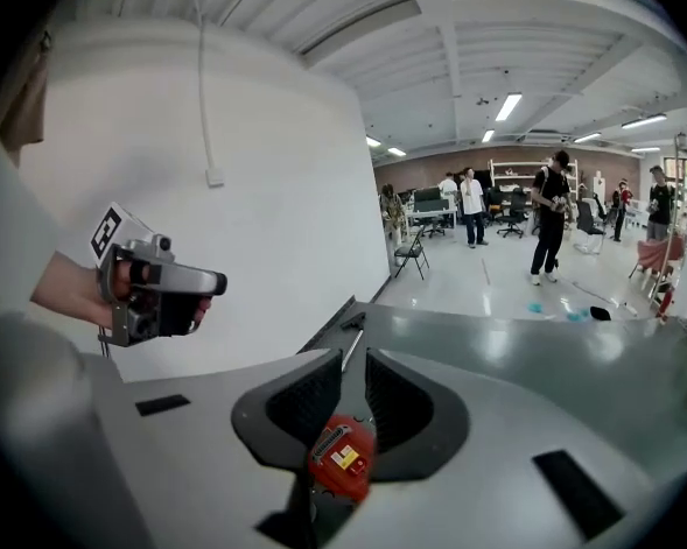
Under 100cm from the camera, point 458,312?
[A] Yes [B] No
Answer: B
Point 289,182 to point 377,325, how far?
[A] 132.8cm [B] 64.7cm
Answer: A
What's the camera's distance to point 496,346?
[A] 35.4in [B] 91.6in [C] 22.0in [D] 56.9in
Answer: A
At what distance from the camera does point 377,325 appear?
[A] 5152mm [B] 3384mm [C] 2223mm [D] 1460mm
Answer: D
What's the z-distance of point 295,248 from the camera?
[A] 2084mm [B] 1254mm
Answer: B
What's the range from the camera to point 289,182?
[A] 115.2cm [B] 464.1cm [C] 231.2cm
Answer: A
